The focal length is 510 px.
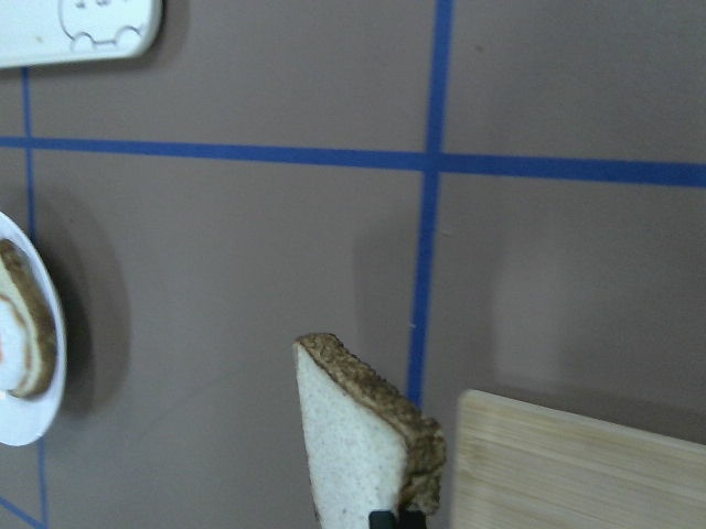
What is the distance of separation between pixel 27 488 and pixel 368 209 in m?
0.50

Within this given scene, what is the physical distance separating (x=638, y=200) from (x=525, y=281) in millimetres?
63

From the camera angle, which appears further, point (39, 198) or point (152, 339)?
point (39, 198)

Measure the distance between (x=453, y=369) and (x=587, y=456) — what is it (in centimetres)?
7.7

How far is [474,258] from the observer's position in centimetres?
27.2

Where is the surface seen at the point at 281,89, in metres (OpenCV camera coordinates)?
(-0.046, -0.109, 0.321)

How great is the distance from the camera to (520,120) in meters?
0.25

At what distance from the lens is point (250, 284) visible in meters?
0.35

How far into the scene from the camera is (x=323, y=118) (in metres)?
0.31

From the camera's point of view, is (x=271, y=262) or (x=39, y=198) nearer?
(x=271, y=262)

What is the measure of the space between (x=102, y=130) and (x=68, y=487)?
34.5 cm

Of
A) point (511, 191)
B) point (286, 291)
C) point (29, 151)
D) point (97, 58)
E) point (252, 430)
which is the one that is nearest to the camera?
point (511, 191)

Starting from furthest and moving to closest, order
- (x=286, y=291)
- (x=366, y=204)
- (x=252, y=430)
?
(x=252, y=430) → (x=286, y=291) → (x=366, y=204)

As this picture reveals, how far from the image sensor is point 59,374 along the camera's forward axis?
1.429 ft

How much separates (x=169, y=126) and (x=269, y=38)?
106 mm

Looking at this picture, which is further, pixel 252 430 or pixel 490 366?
pixel 252 430

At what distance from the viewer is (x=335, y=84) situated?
0.987 ft

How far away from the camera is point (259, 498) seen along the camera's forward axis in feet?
1.22

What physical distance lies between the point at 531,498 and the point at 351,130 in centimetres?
22.0

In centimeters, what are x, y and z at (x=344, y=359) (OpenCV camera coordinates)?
(-0.3, 3.5, 18.3)

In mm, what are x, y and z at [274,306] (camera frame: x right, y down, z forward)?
(-54, 30, 344)

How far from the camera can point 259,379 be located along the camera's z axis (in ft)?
1.17

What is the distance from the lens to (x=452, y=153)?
0.27m
